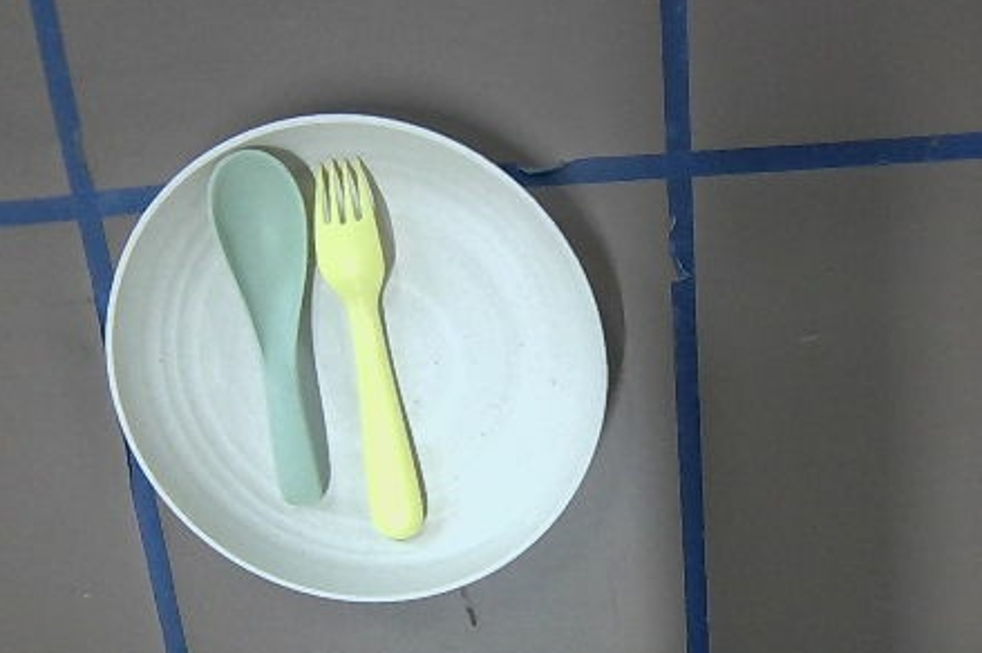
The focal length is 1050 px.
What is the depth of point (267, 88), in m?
0.407
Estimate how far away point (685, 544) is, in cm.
46.0
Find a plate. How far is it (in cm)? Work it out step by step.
Pixel: (497, 347)
Opposite edges: (106, 339), (607, 377)
Span in the image = √((607 - 106)² + (377 - 339)²) = 502 px
Actual span ≈ 19.7 cm
Depth = focal length · actual span / span in the image = 1050 · 19.7 / 502 = 41.2 cm
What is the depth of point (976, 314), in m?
0.429
